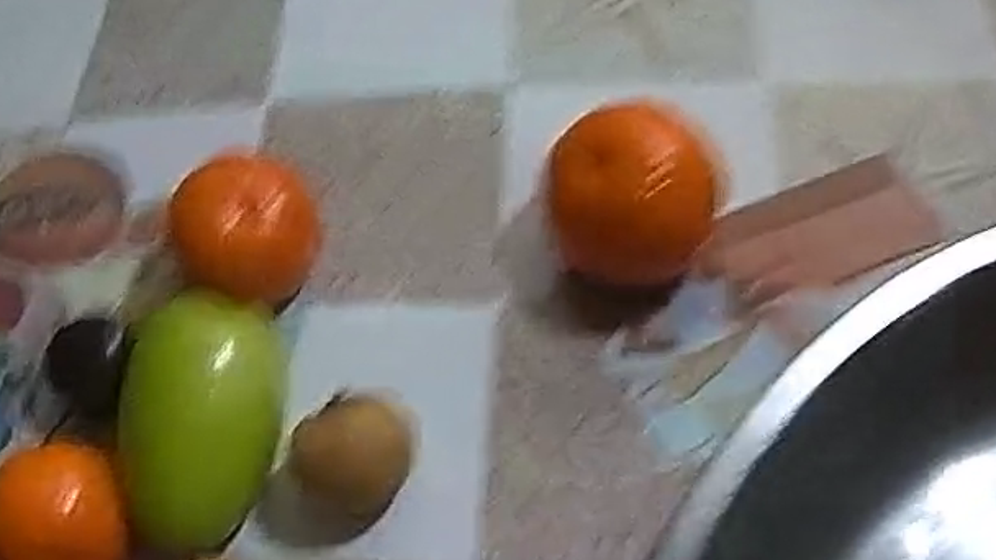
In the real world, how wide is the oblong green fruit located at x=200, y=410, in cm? 4
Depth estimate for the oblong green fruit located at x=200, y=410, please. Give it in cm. 21
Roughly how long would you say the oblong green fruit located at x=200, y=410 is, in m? 0.06
